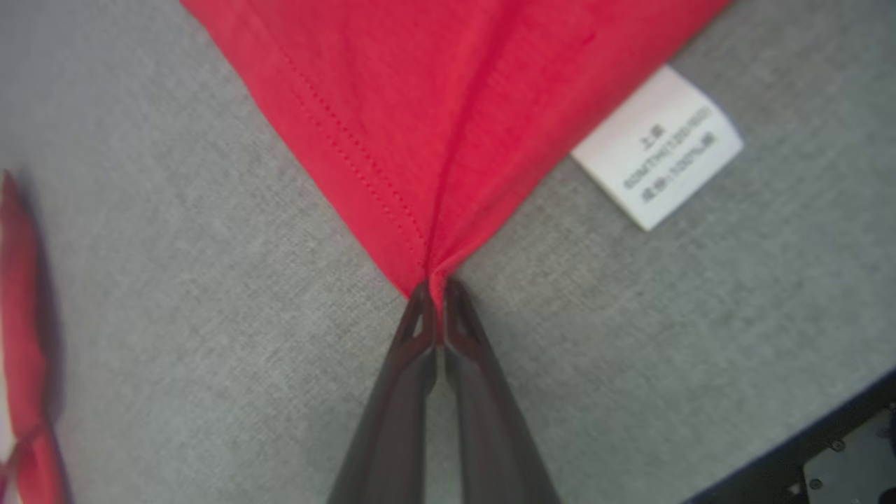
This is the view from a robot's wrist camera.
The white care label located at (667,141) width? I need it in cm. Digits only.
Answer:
2.8
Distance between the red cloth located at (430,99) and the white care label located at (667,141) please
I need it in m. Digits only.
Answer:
0.055
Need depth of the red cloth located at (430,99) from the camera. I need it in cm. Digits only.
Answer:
8.4
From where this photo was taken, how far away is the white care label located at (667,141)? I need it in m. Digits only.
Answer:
0.073
